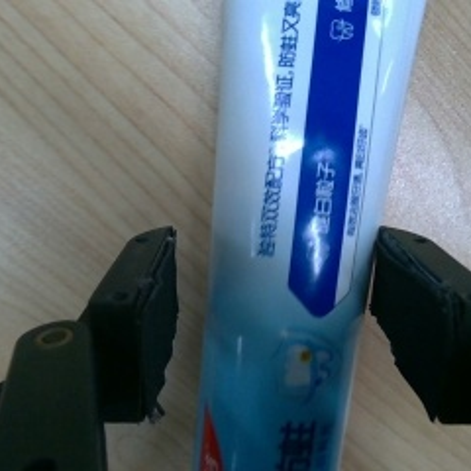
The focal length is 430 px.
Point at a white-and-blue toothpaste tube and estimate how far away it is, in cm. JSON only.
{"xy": [318, 53], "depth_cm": 7.5}
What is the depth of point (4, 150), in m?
0.12
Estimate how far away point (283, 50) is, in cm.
7.6
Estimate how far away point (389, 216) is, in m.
0.12
